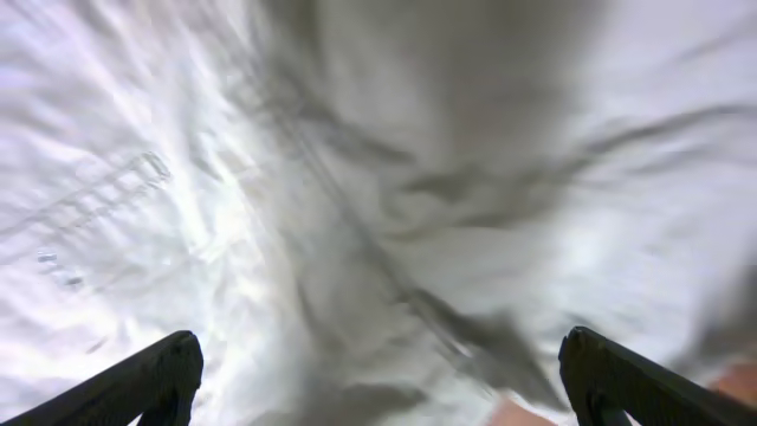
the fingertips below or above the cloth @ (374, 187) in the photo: below
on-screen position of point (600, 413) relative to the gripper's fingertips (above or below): below
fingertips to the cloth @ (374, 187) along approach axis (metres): 0.127
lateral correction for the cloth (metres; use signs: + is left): 0.003
